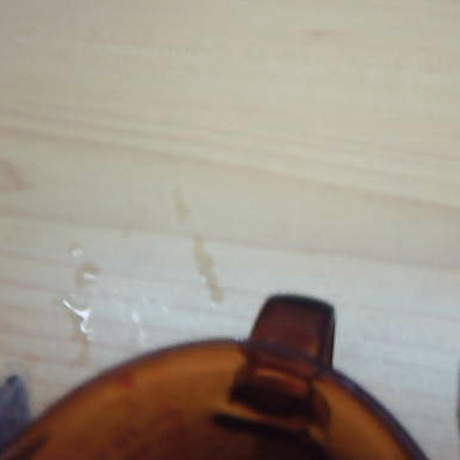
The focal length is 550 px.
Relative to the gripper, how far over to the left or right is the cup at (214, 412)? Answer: My estimate is 0.1in to the left.
